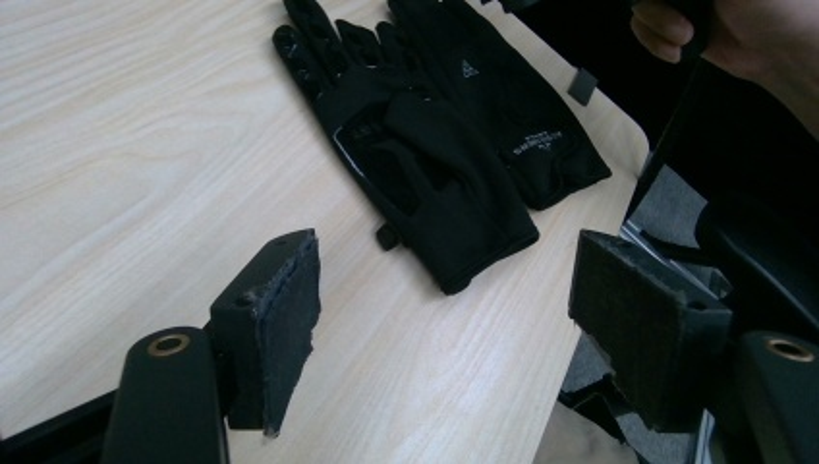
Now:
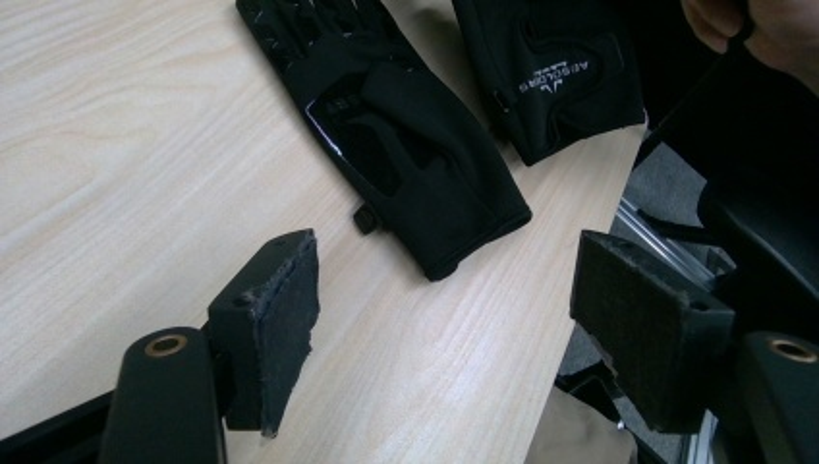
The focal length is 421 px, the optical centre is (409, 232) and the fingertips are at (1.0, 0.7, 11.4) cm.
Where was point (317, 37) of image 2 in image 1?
[345, 69]
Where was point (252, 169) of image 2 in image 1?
[285, 188]
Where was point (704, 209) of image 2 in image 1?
[701, 230]
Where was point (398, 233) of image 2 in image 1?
[416, 250]
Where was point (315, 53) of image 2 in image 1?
[343, 83]
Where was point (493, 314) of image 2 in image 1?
[503, 326]
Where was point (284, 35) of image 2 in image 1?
[315, 67]
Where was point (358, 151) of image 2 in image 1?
[380, 174]
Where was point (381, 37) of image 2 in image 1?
[402, 70]
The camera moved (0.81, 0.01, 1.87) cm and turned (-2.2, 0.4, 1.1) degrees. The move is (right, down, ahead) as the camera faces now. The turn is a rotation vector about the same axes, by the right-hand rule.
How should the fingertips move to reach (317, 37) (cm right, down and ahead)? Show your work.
Match in image 1: (345, 69)
Lens distortion: small
Without the rotation = (345, 69) rotated by (2.2, -0.4, -1.1) degrees = (338, 51)
Shift in x = 338 − 317 = 21 px
Pixels from centre = 338 − 409 = -71 px
Depth = (focal length × move right − pixels from centre × move ahead) / shift = (421 × 0.81 − (-71) × 1.87) / 21 = (341.01 − (-132.77)) / 21 = 473.78 / 21 = 22.6 cm
Right of the camera = (x − centre x) × depth / focal length = (317 − 409) × 22.6 / 421 = -4.9 cm
Down from the camera = (y − centre y) × depth / focal length = (37 − 232) × 22.6 / 421 = -10.5 cm
From the fingertips = (right, down, depth) − fingertips = (-4.9, -10.5, 22.6) − (1.0, 0.7, 11.4) = (-5.9, -11.2, 11.2) cm
Between the fingers? no
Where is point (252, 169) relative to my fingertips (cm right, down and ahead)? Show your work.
Match in image 1: (285, 188)
Lens distortion: small
Without the rotation = (285, 188) rotated by (2.2, -0.4, -1.1) degrees = (280, 174)
Shift in x = 280 − 252 = 28 px
Pixels from centre = 280 − 409 = -129 px
Depth = (focal length × move right − pixels from centre × move ahead) / shift = (421 × 0.81 − (-129) × 1.87) / 28 = (341.01 − (-241.23)) / 28 = 582.24 / 28 = 20.8 cm
Right of the camera = (x − centre x) × depth / focal length = (252 − 409) × 20.8 / 421 = -7.8 cm
Down from the camera = (y − centre y) × depth / focal length = (169 − 232) × 20.8 / 421 = -3.1 cm
From the fingertips = (right, down, depth) − fingertips = (-7.8, -3.1, 20.8) − (1.0, 0.7, 11.4) = (-8.8, -3.8, 9.4) cm
Between the fingers? no
